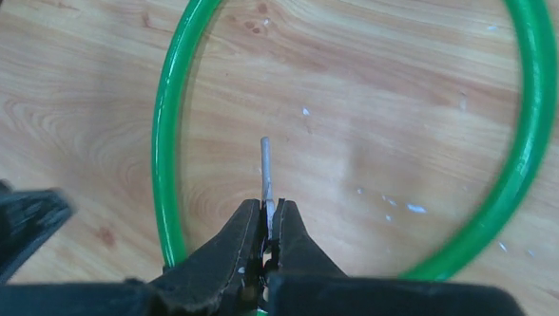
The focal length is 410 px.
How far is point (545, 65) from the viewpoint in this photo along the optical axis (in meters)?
0.154

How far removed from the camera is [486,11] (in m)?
0.169

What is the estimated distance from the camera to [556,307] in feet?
0.542

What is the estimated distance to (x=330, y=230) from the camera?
204mm

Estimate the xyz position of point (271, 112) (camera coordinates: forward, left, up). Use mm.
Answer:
(213, 4, 24)

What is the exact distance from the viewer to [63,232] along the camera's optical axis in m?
0.288

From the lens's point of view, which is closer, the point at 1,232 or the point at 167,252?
the point at 1,232

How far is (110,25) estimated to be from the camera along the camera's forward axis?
0.255m

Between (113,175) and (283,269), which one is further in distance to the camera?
(113,175)

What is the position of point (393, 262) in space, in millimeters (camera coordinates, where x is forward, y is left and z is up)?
(192, -54, -49)

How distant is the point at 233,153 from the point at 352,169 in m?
0.067

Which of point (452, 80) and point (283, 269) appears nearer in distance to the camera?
point (283, 269)

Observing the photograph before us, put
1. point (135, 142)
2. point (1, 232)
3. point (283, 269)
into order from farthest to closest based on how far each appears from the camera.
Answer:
1. point (135, 142)
2. point (1, 232)
3. point (283, 269)

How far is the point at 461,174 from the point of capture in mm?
177

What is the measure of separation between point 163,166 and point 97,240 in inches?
3.47

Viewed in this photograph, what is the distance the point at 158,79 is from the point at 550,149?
20.3 cm

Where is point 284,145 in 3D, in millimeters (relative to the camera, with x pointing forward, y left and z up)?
(211, -3, 6)

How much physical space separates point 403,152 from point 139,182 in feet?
0.526

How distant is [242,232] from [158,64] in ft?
0.548

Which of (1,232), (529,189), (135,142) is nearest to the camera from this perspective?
(1,232)

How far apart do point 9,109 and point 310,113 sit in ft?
0.785

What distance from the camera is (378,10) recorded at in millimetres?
187

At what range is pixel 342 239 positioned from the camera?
0.202 metres
